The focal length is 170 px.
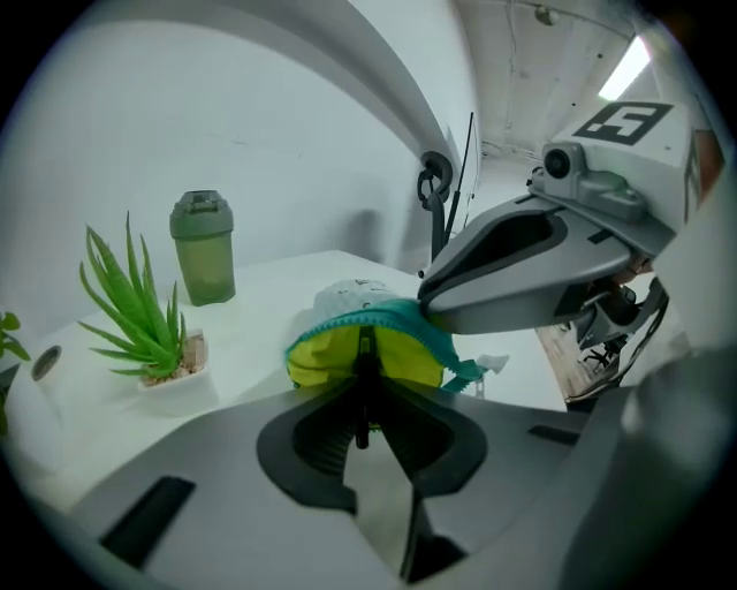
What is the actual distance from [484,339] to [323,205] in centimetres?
58.7

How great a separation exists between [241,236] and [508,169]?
11.961 ft

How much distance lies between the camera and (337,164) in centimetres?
51.7

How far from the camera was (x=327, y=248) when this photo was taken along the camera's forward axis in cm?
63.7

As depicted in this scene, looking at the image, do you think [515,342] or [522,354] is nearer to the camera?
[522,354]

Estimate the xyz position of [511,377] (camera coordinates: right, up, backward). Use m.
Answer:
(0.183, -0.107, -0.171)

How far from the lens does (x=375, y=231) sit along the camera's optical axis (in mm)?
862

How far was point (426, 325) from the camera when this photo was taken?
0.090m

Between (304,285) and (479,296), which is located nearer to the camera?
(479,296)

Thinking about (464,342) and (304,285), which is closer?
(464,342)

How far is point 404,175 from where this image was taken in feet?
2.926

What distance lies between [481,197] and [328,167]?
289.6cm

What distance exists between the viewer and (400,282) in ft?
1.333

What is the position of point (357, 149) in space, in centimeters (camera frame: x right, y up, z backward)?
(-4.1, 55.3, -55.1)

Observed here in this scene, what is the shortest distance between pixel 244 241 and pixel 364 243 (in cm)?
54.3

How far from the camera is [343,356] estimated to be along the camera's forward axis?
10.9 centimetres

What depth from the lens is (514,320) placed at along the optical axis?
0.204ft

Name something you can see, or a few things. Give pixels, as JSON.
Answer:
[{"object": "black pen", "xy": [364, 363]}]
